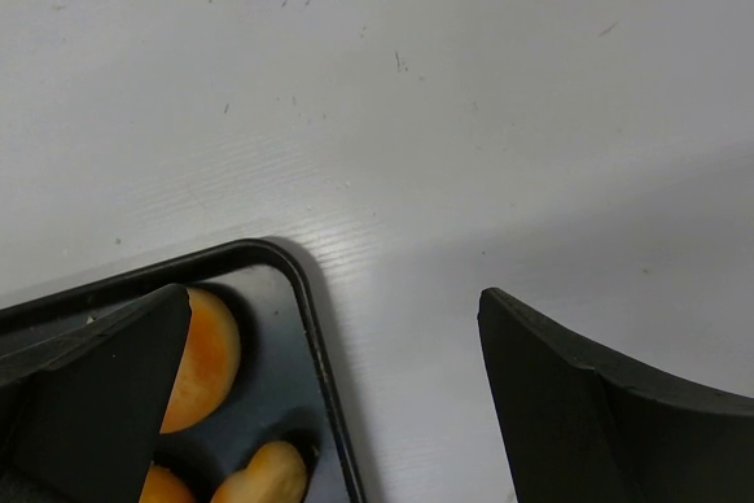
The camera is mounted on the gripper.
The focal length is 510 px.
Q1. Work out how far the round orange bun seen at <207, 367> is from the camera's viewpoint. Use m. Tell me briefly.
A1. Its depth is about 0.300 m.

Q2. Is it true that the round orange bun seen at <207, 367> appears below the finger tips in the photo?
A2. Yes.

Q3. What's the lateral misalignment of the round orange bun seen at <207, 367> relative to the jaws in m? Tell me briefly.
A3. Maybe 0.079 m to the left.

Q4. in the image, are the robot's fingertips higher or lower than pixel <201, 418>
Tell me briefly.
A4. In the image, the robot's fingertips appear higher than pixel <201, 418>.

